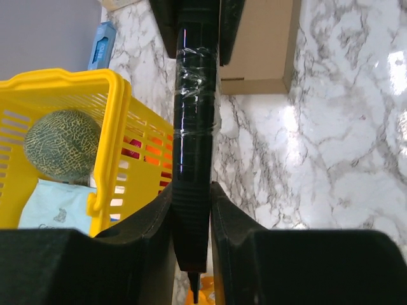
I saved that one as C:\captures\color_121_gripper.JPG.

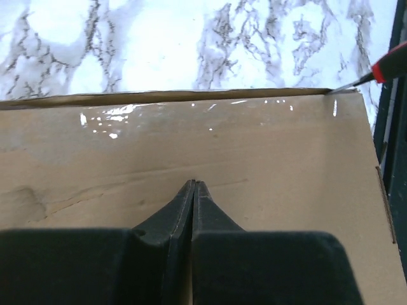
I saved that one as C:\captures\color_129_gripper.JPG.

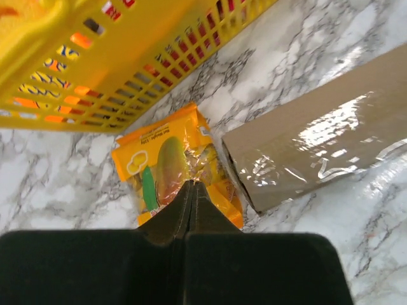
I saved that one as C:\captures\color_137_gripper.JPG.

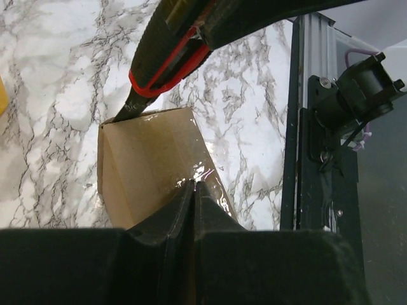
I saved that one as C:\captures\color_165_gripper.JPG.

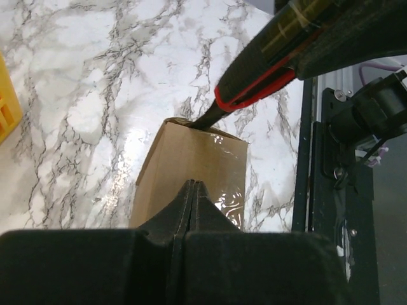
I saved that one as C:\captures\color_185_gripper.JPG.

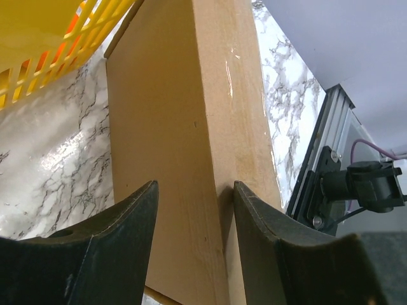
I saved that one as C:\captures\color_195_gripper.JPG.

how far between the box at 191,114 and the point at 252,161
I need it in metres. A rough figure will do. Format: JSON {"value_m": 0.05}
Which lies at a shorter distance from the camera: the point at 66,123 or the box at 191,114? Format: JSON {"value": "box at 191,114"}
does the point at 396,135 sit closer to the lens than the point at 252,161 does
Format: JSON {"value": false}
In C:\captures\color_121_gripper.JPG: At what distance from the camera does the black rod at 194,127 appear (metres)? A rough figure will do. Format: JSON {"value_m": 0.10}
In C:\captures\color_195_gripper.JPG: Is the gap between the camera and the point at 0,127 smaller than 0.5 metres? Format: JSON {"value": true}
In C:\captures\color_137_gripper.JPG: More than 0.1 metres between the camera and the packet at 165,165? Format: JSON {"value": true}
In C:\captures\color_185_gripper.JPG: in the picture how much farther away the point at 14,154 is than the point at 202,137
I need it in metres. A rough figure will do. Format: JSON {"value_m": 0.13}
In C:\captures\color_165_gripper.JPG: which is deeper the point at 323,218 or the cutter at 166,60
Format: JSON {"value": "point at 323,218"}
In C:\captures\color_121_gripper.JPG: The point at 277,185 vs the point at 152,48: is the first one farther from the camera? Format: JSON {"value": false}
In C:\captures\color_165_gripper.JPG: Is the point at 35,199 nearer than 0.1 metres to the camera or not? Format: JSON {"value": false}
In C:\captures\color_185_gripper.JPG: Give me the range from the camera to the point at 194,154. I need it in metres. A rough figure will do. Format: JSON {"value_m": 0.16}
